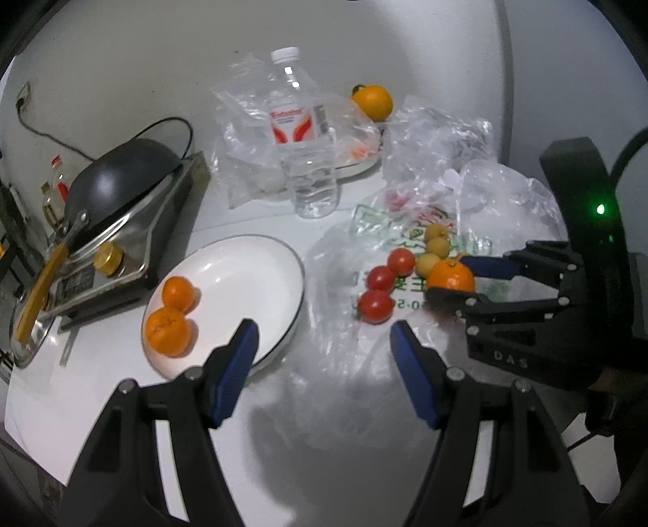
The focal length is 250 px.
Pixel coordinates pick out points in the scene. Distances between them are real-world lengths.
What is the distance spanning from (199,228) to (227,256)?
0.505 feet

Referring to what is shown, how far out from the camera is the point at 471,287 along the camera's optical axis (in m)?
0.173

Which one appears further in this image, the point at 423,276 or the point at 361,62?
the point at 361,62

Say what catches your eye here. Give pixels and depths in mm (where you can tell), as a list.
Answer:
- water bottle (304, 133)
- white plate (251, 259): 264 mm
- orange (450, 277): 175 mm
- printed plastic bag (365, 345): 187 mm

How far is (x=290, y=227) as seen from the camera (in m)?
0.329

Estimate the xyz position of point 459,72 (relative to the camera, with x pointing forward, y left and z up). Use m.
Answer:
(0.489, -0.408, 0.564)

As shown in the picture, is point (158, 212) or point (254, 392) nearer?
point (254, 392)

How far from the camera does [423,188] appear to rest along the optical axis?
0.825ft

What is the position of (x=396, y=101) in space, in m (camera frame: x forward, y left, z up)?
(0.545, -0.199, 0.431)

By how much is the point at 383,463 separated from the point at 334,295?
14.1cm

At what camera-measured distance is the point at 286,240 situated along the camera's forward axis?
307 mm

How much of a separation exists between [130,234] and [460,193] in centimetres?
40.9

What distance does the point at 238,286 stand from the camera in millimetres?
251

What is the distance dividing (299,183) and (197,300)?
0.604 feet

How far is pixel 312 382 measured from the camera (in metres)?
0.169

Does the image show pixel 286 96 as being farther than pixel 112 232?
No

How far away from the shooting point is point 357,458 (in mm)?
124

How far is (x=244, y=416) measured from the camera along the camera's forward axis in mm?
155
